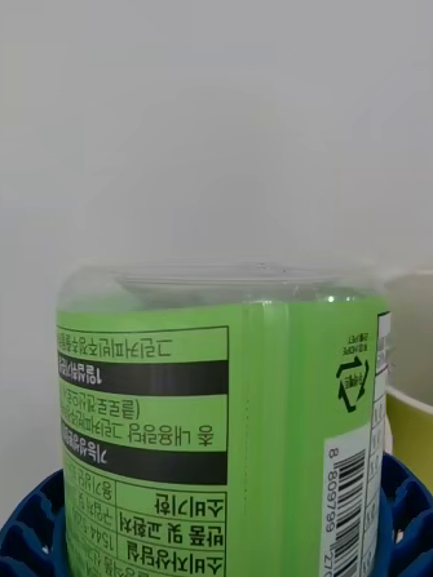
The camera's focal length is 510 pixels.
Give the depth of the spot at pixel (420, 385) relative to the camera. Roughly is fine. Approx. 59 centimeters
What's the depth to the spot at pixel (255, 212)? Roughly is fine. Approx. 40 centimeters
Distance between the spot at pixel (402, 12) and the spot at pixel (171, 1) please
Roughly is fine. Approx. 18 centimeters
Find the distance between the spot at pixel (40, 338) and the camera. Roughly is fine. Approx. 38 centimeters
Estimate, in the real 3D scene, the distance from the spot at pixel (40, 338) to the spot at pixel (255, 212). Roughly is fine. Approx. 19 centimeters
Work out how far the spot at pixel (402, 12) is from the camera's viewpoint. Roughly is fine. Approx. 37 centimeters
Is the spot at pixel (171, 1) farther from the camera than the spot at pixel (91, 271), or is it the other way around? The spot at pixel (91, 271)
